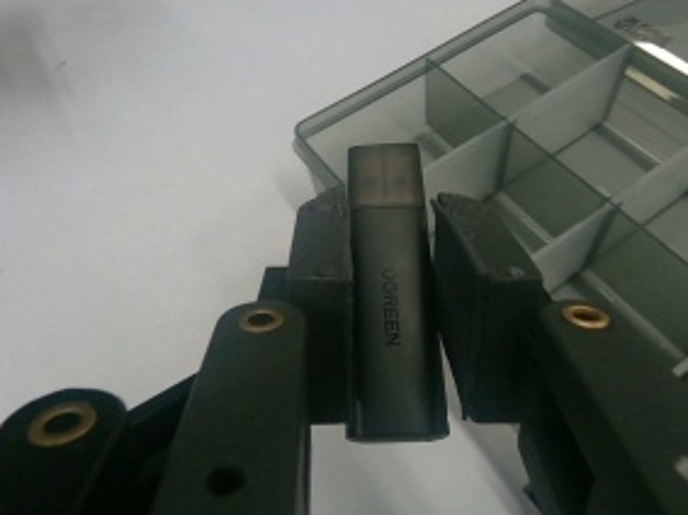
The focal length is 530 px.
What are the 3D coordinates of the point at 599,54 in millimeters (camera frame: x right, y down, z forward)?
(106, -84, 215)

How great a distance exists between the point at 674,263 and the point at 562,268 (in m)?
0.036

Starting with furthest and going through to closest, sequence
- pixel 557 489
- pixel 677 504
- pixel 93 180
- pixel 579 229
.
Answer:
pixel 93 180
pixel 579 229
pixel 557 489
pixel 677 504

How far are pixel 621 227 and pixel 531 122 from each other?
5.6cm

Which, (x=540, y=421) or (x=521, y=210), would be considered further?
(x=521, y=210)

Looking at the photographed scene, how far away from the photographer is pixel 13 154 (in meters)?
0.277

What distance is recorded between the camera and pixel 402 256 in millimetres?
98

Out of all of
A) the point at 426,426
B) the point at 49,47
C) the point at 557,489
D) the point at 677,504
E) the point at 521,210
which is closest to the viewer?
the point at 677,504

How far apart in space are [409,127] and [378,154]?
5.23 inches

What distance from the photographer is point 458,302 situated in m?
0.083

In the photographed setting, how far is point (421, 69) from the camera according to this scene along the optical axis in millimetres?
216

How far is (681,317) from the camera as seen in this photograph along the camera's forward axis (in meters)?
0.165

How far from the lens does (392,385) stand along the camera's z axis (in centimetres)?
8.9

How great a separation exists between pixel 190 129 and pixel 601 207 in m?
0.196

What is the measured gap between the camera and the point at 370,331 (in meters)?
0.093

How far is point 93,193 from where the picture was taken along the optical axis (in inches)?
10.03

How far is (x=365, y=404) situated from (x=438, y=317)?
2.0 centimetres

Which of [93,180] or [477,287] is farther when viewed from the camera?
[93,180]

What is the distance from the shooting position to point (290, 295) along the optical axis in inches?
3.05

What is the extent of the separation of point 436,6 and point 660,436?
29.5 centimetres

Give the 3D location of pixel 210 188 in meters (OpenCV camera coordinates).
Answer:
(-0.062, -0.032, 0.247)

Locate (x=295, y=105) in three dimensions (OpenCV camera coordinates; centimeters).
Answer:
(-2.4, -7.7, 26.8)

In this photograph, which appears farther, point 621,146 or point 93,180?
point 93,180
